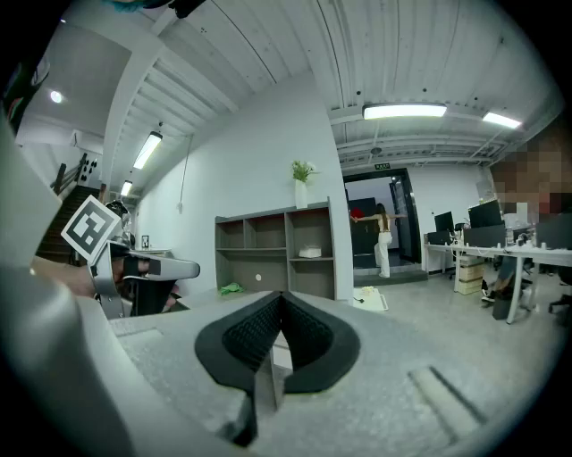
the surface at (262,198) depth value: 1005 mm
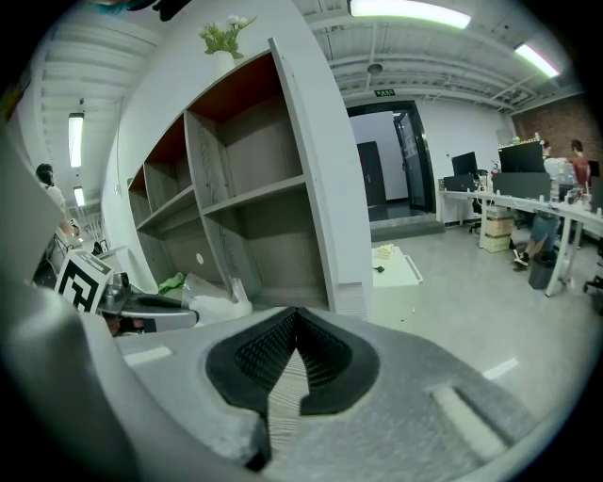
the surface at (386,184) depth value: 3130 mm
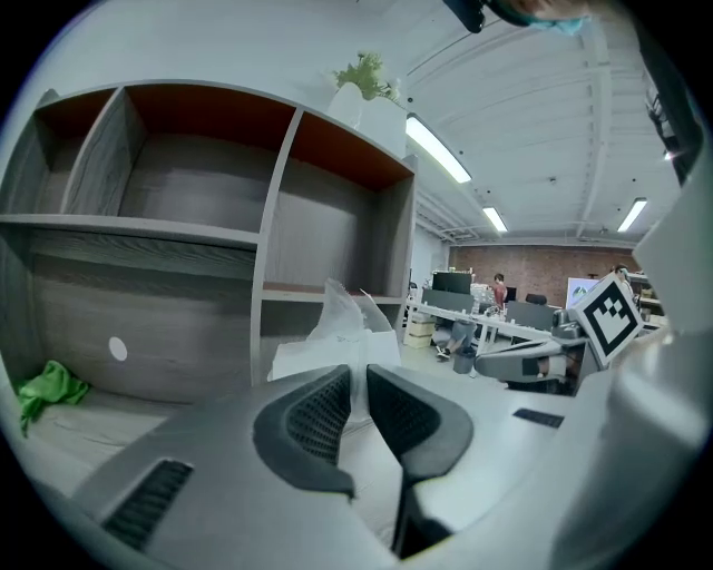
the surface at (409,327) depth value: 2700 mm
